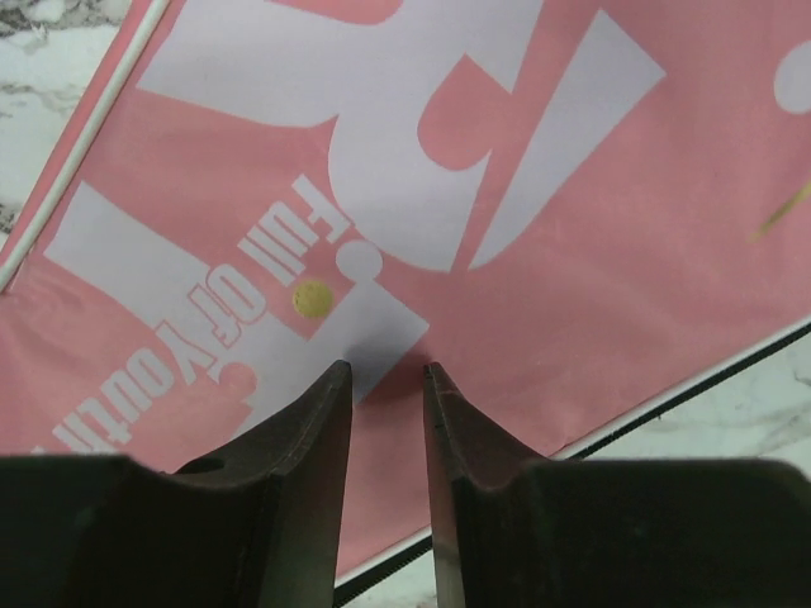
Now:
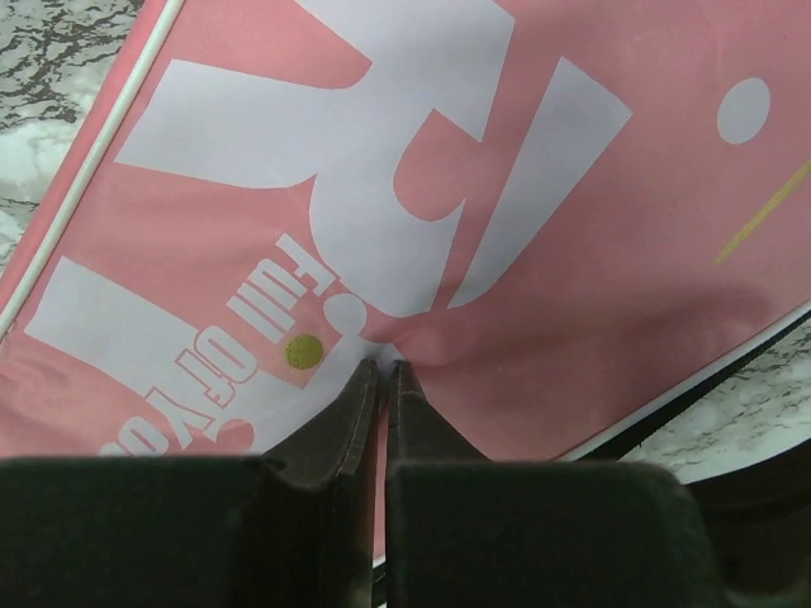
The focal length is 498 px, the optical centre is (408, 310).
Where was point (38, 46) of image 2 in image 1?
out of view
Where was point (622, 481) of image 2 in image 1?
on the gripper
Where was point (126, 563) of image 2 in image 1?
on the gripper
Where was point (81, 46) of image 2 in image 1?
out of view
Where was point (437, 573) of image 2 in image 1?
on the gripper
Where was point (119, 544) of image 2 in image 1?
on the gripper
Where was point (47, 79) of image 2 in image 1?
out of view
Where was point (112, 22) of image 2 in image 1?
out of view
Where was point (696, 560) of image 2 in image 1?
on the gripper
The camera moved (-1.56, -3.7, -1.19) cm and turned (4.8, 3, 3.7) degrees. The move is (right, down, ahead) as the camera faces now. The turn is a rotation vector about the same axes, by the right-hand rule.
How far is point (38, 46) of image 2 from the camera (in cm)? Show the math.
Same point in image 1: out of view, so can't triangulate
Depth by eye ≈ 13.1 cm
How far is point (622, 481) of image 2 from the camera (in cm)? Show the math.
Same point in image 1: it moves with the camera, so can't triangulate
Depth by eye ≈ 3.3 cm
